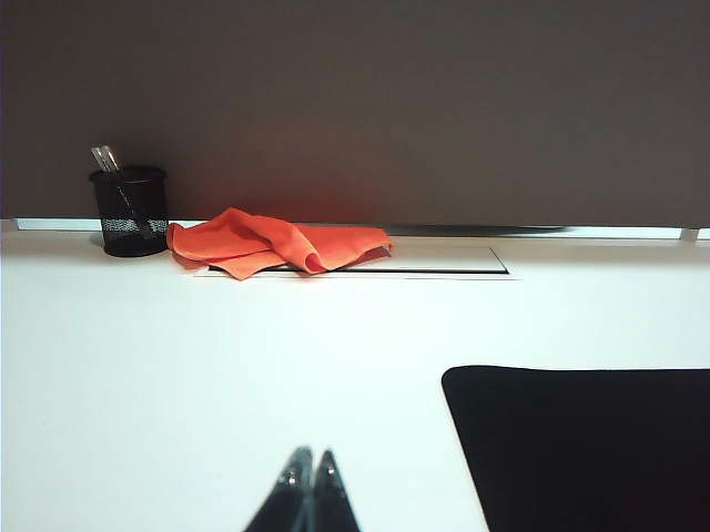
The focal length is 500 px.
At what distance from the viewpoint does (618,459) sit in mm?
341

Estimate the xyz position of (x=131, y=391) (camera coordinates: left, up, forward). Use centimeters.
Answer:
(18.3, -9.8, 39.7)

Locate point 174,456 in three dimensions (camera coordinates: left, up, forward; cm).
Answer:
(12.6, -12.5, 33.6)

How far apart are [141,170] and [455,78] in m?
0.423

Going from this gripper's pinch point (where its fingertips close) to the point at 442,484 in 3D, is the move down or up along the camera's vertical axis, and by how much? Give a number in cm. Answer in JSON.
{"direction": "down", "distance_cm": 10.0}

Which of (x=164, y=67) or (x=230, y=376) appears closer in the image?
(x=230, y=376)

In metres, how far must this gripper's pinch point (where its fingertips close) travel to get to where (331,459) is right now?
0.259

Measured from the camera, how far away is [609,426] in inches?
14.59

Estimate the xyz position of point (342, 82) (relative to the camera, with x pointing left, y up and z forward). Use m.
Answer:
(0.028, 0.234, 0.638)

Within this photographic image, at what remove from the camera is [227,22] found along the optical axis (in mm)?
604

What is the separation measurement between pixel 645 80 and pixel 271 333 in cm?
56.5

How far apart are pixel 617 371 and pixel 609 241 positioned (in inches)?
14.58

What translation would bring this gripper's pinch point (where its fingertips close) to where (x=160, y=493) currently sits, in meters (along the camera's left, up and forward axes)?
(0.115, -0.100, 0.213)

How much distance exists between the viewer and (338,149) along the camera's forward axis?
677 millimetres

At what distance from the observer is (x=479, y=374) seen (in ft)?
1.401

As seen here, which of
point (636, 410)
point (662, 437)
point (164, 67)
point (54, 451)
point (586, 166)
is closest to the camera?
point (54, 451)

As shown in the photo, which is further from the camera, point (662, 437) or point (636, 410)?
point (636, 410)

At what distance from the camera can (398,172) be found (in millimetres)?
693

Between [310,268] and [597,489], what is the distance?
14.90 inches

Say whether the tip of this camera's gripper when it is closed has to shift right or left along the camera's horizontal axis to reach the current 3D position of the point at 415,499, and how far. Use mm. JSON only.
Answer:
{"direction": "right", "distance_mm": 40}

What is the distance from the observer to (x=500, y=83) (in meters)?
0.643

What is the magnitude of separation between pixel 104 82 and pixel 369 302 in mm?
433

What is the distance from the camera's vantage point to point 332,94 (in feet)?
2.113

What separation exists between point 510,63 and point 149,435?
1.879 ft

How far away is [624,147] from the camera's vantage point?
68.6 centimetres

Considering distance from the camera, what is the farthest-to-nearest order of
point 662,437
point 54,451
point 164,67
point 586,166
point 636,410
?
point 586,166
point 164,67
point 636,410
point 662,437
point 54,451
